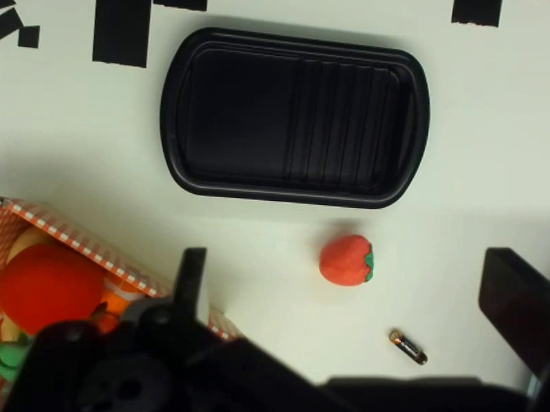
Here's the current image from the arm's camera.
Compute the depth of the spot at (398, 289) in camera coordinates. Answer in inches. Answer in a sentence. In this image, the depth of the spot at (398, 289) is roughly 22.2 inches.
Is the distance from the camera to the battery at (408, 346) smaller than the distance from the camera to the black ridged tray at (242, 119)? Nope.
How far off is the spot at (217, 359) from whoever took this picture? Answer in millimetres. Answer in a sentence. The spot at (217, 359) appears at a camera distance of 93 millimetres.
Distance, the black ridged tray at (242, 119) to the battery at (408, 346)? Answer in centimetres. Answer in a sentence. The straight-line distance between the black ridged tray at (242, 119) and the battery at (408, 346) is 31.5 centimetres.
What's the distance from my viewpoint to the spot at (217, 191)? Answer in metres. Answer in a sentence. Along the camera's viewing axis, the spot at (217, 191) is 0.480 metres out.
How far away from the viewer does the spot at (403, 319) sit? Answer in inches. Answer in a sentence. The camera is separated from the spot at (403, 319) by 22.7 inches.
